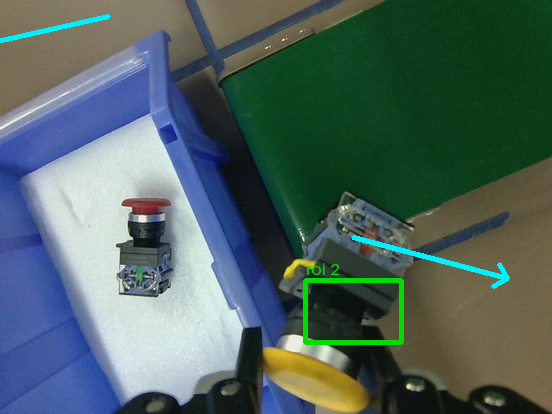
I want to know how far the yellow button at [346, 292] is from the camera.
151 millimetres

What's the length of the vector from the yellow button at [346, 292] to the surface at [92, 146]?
292 millimetres

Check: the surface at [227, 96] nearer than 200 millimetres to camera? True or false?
false

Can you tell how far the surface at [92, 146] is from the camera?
353 millimetres

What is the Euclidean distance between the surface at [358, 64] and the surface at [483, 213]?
173 millimetres

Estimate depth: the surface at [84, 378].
336 millimetres

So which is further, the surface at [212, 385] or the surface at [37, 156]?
the surface at [37, 156]

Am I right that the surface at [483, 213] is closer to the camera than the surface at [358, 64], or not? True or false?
false

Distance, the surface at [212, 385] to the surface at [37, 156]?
314 millimetres

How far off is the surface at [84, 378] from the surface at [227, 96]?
263 millimetres

